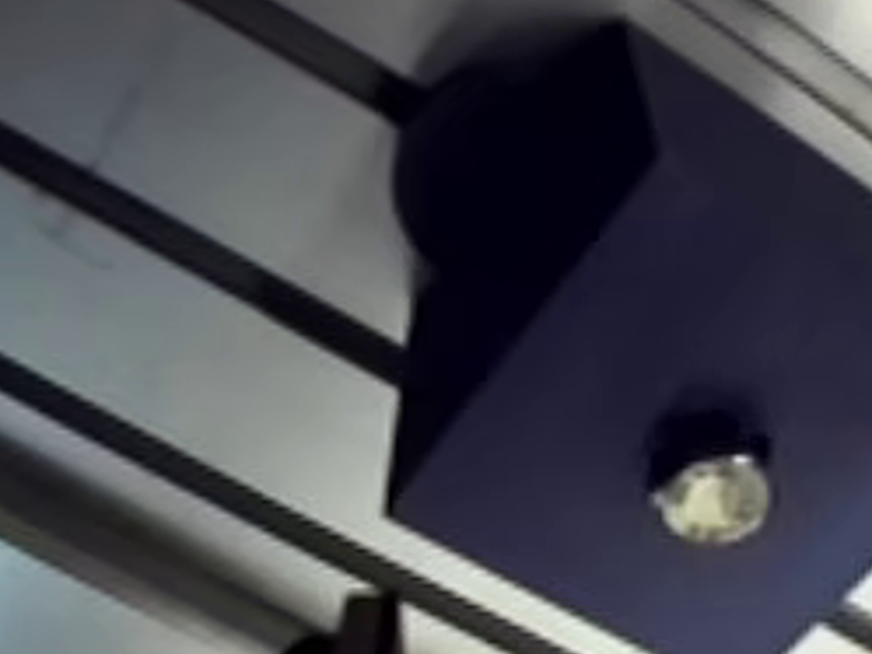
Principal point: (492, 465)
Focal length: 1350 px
Where is the shiny metal bolt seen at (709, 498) located with respect to the camera? Answer as x, y, z in centimeters, with axes x forward, y left, z up.

(20.3, -3.3, -0.5)

